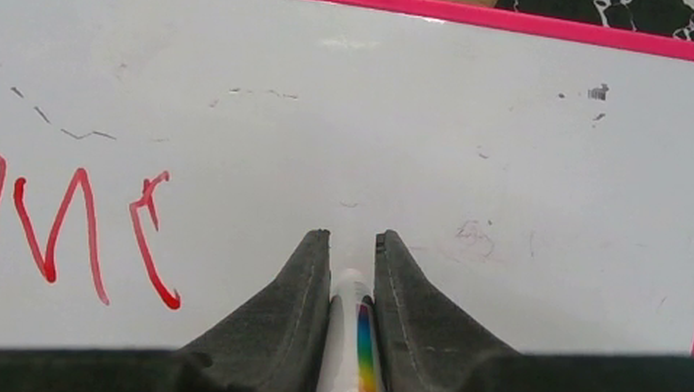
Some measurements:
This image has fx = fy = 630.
Between the point at (71, 16) and the point at (315, 295), what's closest to the camera?
[A] the point at (71, 16)
[B] the point at (315, 295)
Answer: B
How far is the point at (447, 90) to the point at (321, 167)?
[A] 2.2 cm
[B] 4.5 cm
Answer: B
How far back from the lens is the point at (447, 90)?
[A] 28.3 cm
[B] 18.9 cm
[C] 42.2 cm
[D] 12.7 cm
Answer: B
How much distance lies between the point at (661, 188) and the point at (25, 341), point to point?
[A] 55.0 cm
[B] 12.3 cm
[C] 20.2 cm
[D] 33.3 cm
Answer: C
